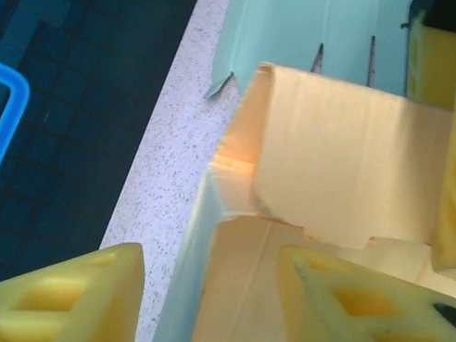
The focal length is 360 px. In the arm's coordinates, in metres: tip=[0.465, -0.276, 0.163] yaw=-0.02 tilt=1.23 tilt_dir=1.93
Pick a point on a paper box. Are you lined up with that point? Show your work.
Paper box: pixel (326, 163)
Going straight down, the gripper lands at: (222, 266)
Gap right in the image ≈ 0.030 m
Gap up in the image ≈ 0.024 m
Image right, in the arm's axes = (cos(yaw), sin(yaw)) = (cos(-0.02), sin(-0.02)) = (1.000, -0.020)
Image up, in the arm's axes = (-sin(yaw), cos(yaw)) = (0.020, 1.000)
Move = gap right * image right + gap up * image up = 0.030 * (1.000, -0.020) + 0.024 * (0.020, 1.000) = (0.030, 0.023) m
Target = tip + move = (0.465, -0.276) + (0.030, 0.023) = (0.495, -0.253) m
Distance to move = sqrt(0.030^2 + 0.023^2) = 0.038 m
Lined up (within 0.02 m)? 0.038 >= 0.02, so no
